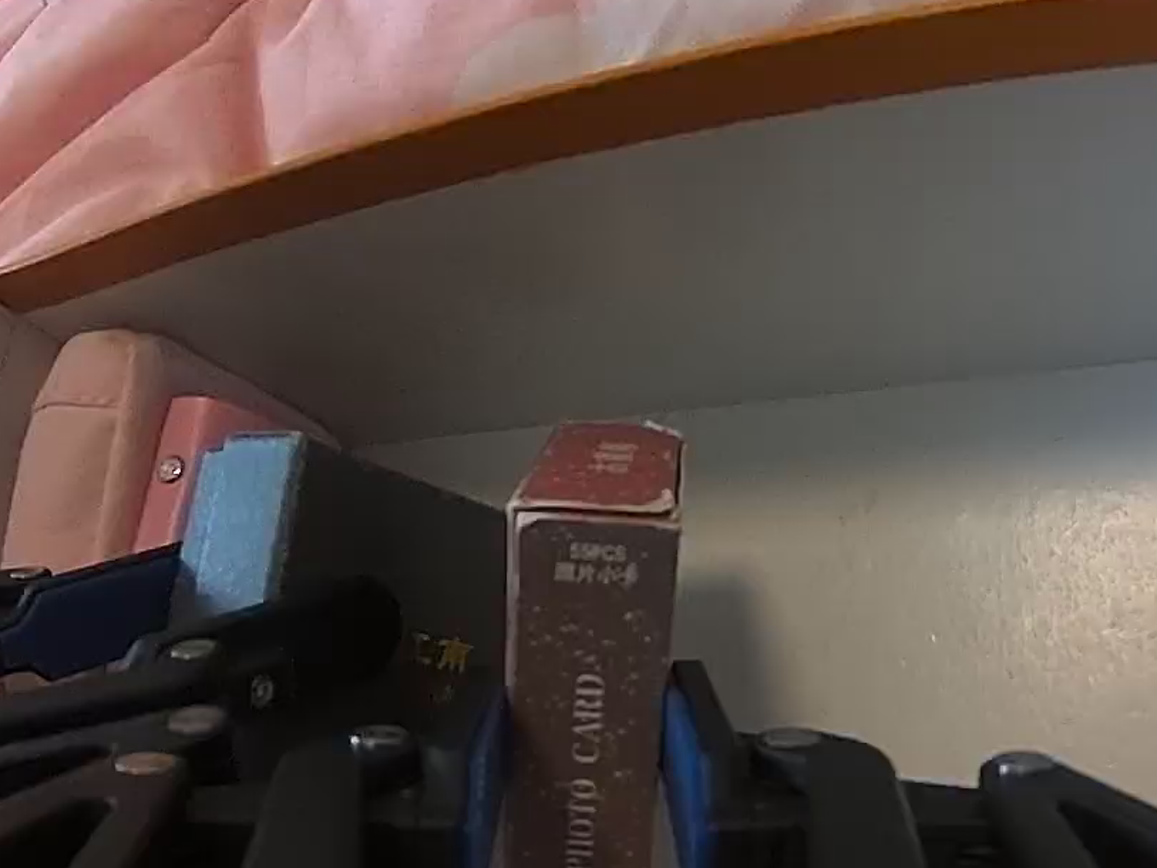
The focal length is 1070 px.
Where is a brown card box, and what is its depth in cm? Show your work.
Location: (592, 515)
Endpoints: (510, 688), (663, 690)
Span in the image = √((663 - 510)² + (690 - 688)²) = 153 px
Physical span ≈ 1.8 cm
Distance from the camera = focal length × physical span / span in the image = 1070 × 1.8 / 153 = 12.6 cm
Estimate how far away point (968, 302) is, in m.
0.203
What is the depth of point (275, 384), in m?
0.254
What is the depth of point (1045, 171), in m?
0.162
